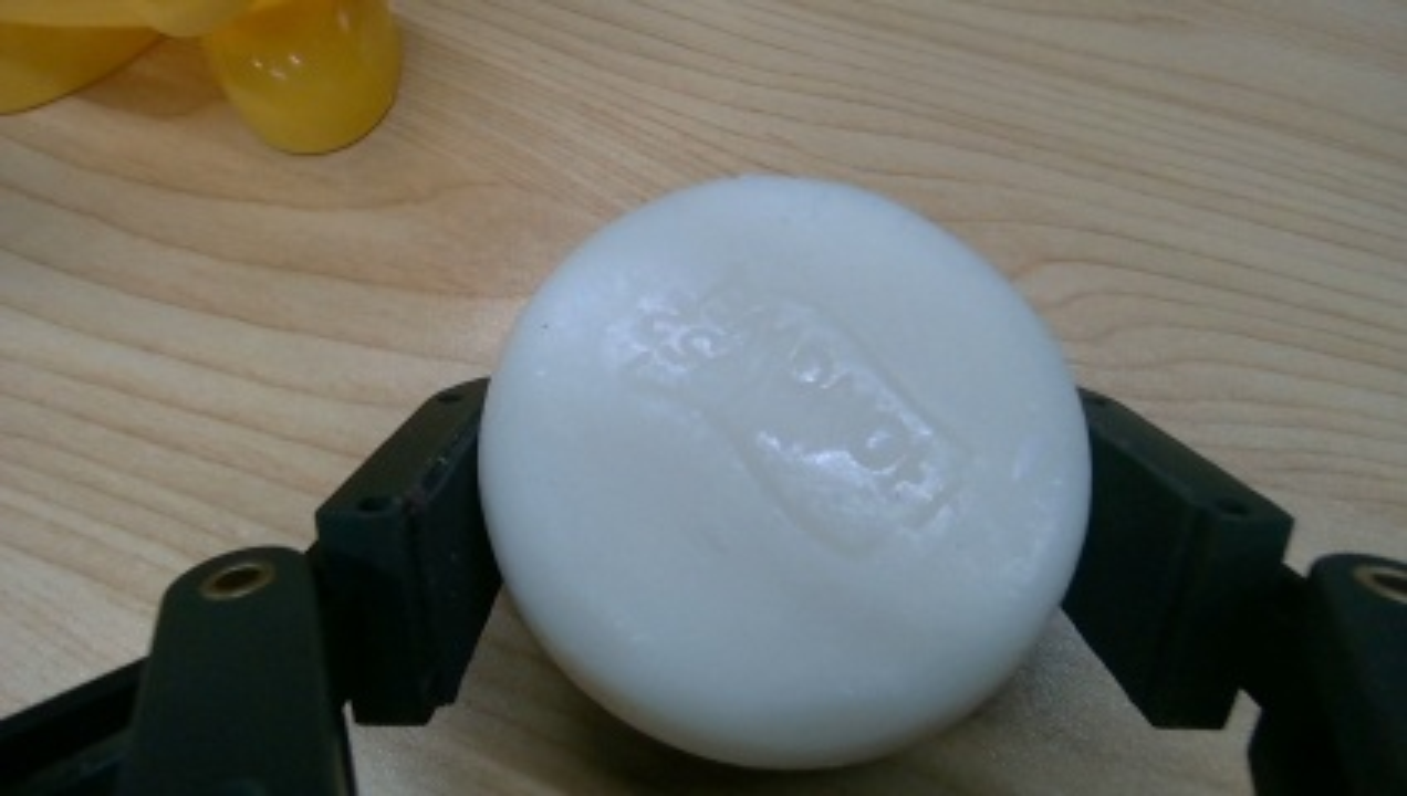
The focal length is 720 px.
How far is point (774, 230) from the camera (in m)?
0.076
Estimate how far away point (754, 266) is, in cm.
7.4
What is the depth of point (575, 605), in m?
0.064
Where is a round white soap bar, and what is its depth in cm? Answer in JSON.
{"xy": [784, 456], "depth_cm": 6.6}
